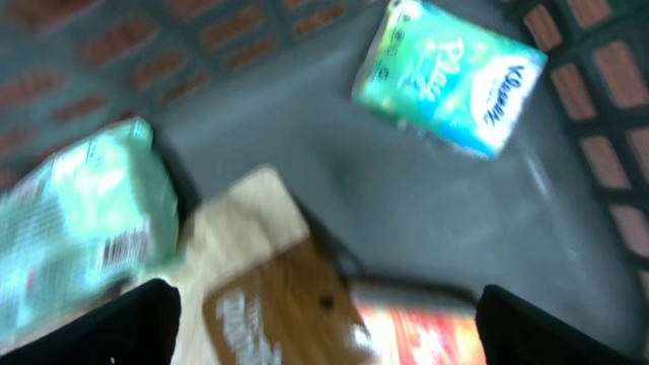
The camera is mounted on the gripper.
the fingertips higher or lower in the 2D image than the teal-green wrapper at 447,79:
Lower.
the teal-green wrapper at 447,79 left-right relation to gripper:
Right.
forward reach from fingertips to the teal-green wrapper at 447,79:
82 mm.
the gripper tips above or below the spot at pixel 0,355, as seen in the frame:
Above.
